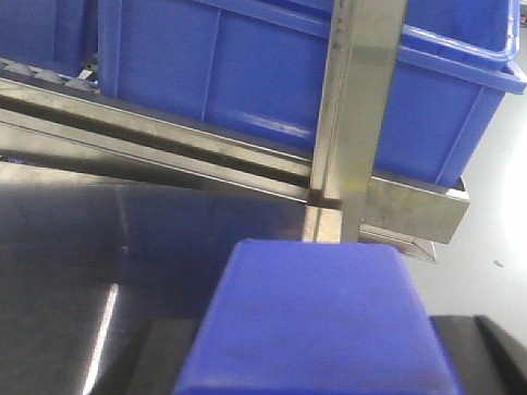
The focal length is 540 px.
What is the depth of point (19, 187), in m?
0.537
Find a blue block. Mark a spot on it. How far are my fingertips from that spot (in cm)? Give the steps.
Where the fingertips would meet: pixel (314, 341), depth: about 12.0 cm
Blue block: pixel (317, 380), depth: about 8.4 cm
Ahead = object depth - fingertip depth = 8.4 - 12.0 = -3.6 cm
Right of the fingertips: about 0.0 cm
Down from the fingertips: about -0.3 cm
Distance = sqrt(ahead^2 + right^2 + down^2) = sqrt((-3.6)^2 + 0.0^2 + (-0.3)^2) = 3.6 cm
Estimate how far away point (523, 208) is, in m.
2.064
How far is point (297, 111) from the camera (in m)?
0.613
